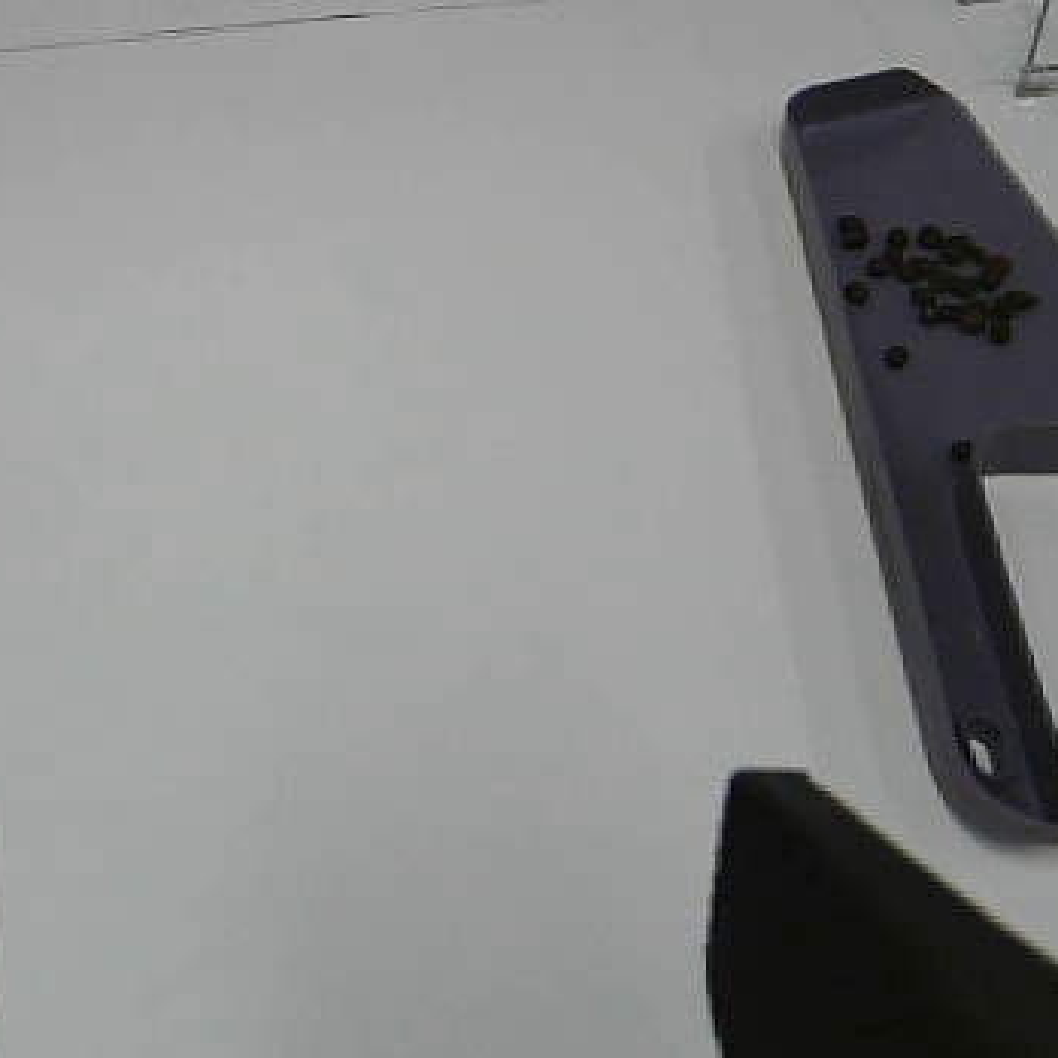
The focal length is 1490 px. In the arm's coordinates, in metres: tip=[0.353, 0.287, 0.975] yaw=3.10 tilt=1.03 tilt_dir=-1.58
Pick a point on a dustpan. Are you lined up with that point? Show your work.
Dustpan: at (953, 441)
Going straight down, the gripper lands: below the image
Gap right in the image ~ 0.189 m
Gap up in the image ~ 0.259 m
Image right, in the arm's axes = (cos(yaw), sin(yaw)) = (cos(3.10), sin(3.10)) = (-0.999, 0.042)
Image up, in the arm's axes = (-sin(yaw), cos(yaw)) = (-0.042, -0.999)
Move = gap right * image right + gap up * image up = 0.189 * (-0.999, 0.042) + 0.259 * (-0.042, -0.999) = (-0.200, -0.251) m
Goal = tip + move = (0.353, 0.287) + (-0.200, -0.251) = (0.153, 0.036) m
Length of the move = sqrt((-0.200)**2 + (-0.251)**2) = 0.321 m
Lined up (within 0.02 m)? 0.321 >= 0.02, so no
